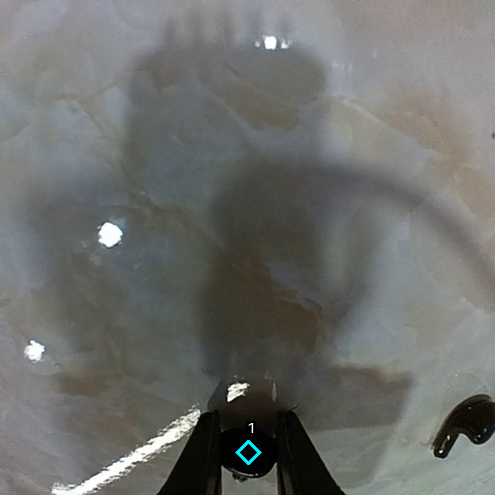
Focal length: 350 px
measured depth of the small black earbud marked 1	8.5 centimetres
